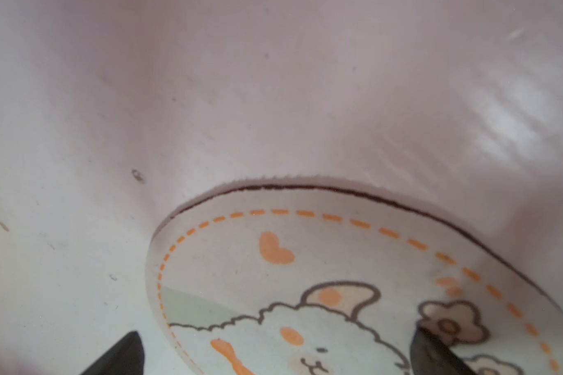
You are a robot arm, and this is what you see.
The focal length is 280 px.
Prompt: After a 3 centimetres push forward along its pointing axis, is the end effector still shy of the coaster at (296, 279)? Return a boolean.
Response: false

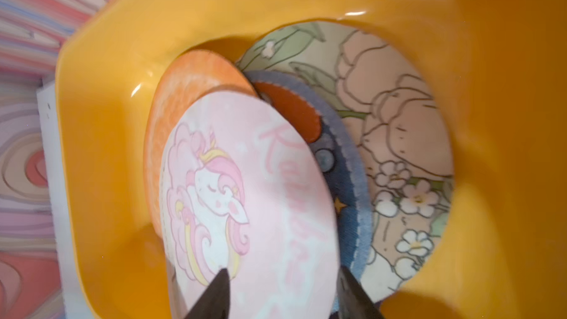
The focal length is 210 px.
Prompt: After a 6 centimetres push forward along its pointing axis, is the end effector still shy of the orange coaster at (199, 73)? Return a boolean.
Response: true

